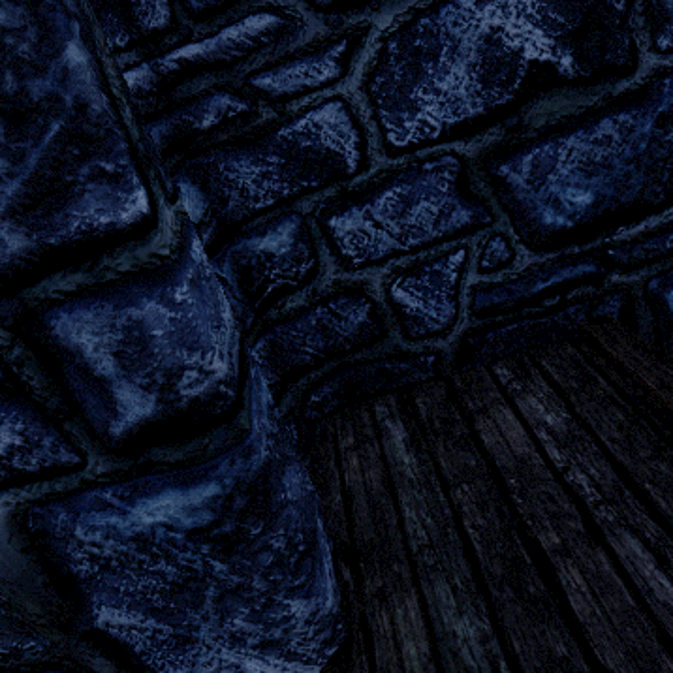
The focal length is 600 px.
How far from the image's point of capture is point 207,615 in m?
1.57

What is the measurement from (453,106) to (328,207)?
694 mm

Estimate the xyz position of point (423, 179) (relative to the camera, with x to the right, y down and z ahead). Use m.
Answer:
(0.38, -0.72, 2.76)

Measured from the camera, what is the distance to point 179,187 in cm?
238

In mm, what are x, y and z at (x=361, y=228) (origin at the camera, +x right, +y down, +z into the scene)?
(104, -517, 2829)

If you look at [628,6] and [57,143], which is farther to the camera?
[628,6]

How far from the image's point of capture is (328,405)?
125 inches

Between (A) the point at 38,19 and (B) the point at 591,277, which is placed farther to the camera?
(B) the point at 591,277

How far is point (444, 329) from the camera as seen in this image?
3103 mm

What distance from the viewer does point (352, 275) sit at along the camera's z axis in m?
2.93

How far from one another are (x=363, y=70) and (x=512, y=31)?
24.4 inches

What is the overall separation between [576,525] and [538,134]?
1595mm

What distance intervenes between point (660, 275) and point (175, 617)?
263 cm

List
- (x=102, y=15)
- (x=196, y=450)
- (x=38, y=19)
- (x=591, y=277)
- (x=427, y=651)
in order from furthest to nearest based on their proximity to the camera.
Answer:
(x=591, y=277), (x=102, y=15), (x=427, y=651), (x=196, y=450), (x=38, y=19)

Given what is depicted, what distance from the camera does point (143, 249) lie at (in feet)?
3.94

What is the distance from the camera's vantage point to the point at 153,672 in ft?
5.41

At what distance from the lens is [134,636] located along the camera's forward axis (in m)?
1.59

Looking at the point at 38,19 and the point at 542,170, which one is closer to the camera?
the point at 38,19

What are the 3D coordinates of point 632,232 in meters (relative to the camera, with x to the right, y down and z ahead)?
(1.32, -0.50, 2.96)

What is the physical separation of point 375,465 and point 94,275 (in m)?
1.71

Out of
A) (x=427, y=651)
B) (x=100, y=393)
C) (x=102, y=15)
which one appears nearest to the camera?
(x=100, y=393)

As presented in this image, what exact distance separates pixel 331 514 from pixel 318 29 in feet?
6.47

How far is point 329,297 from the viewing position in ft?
9.75
